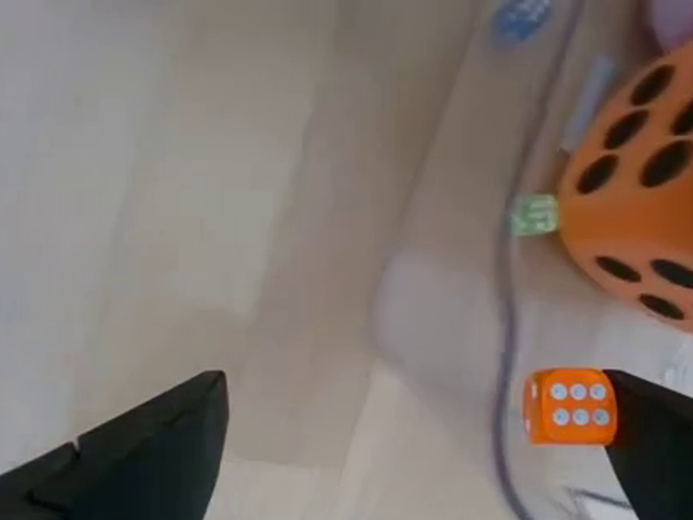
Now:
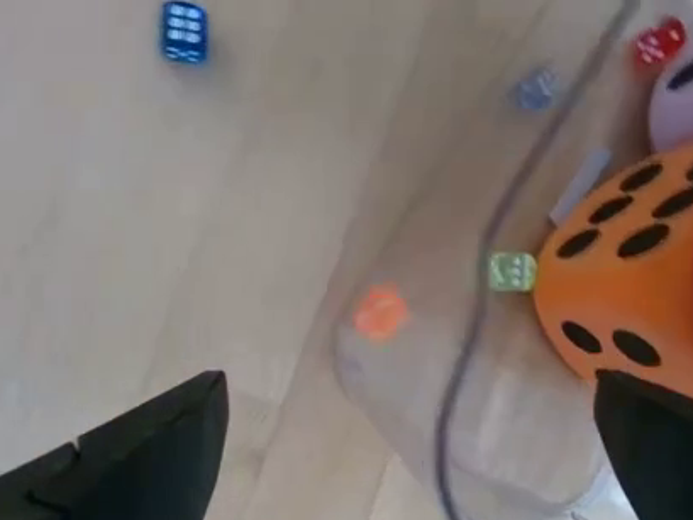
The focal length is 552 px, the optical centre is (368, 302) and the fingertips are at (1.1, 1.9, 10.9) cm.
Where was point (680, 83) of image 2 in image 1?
out of view
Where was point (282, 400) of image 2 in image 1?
[248, 310]
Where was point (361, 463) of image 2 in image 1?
[345, 371]
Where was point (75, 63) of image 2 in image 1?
out of view
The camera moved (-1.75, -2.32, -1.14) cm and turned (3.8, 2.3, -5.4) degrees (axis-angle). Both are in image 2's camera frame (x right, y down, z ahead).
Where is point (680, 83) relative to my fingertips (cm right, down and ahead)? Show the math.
Same point in image 1: out of view, so can't triangulate
Depth by eye ≈ 23.3 cm
Right of the camera = (x − centre x) × depth / focal length = (680 − 368) × 23.3 / 552 = 13.2 cm
Down from the camera = (y − centre y) × depth / focal length = (83 − 302) × 23.3 / 552 = -9.2 cm
Offset = (right, down, depth) − fingertips = (13.2, -9.2, 23.3) − (1.1, 1.9, 10.9) = (12.1, -11.1, 12.4) cm
Would the fingertips close on that exact spot? no
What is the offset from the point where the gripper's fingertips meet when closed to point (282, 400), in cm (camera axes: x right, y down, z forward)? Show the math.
Same point in image 1: (248, 310)
Lens distortion: small
Without the rotation = (248, 310) rotated by (-3.8, -2.3, 5.4) degrees = (222, 334)
Disparity in y = 334 − 400 = -66 px
Pixels from centre = 334 − 302 = 32 px
Depth = (focal length × move down − pixels from centre × move ahead) / disparity = (552 × (-2.32) − 32 × (-1.14)) / (-66) = (-1280.64 − (-36.48)) / (-66) = -1244.16 / (-66) = 18.9 cm
Right of the camera = (x − centre x) × depth / focal length = (282 − 368) × 18.9 / 552 = -2.9 cm
Down from the camera = (y − centre y) × depth / focal length = (400 − 302) × 18.9 / 552 = 3.4 cm
Offset = (right, down, depth) − fingertips = (-2.9, 3.4, 18.9) − (1.1, 1.9, 10.9) = (-4.0, 1.5, 8.0) cm
Would the fingertips close on that exact spot? no
